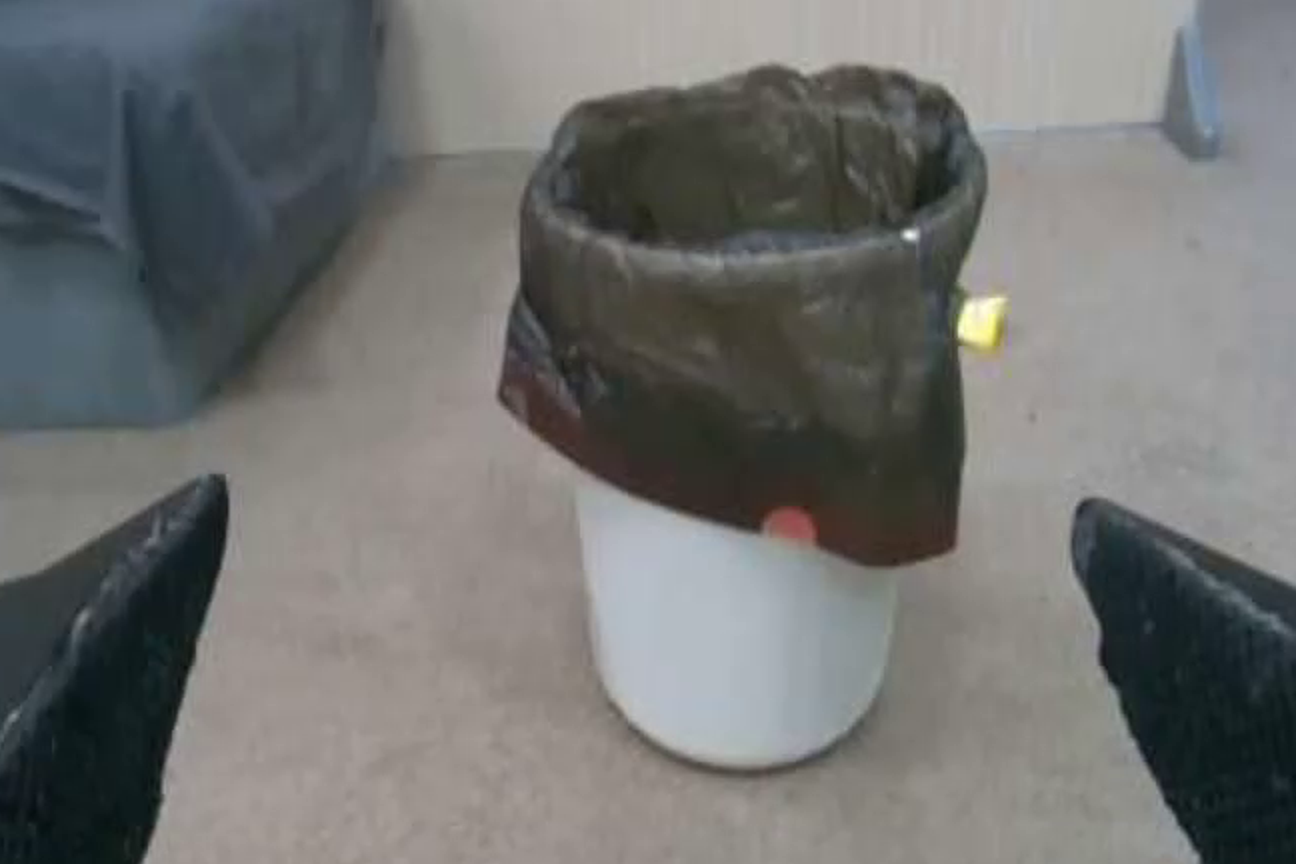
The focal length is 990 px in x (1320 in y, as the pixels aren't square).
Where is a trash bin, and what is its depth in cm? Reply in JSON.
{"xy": [755, 489], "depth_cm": 50.3}
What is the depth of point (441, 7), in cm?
155.0
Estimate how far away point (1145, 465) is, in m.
0.791
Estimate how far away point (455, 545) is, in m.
0.804
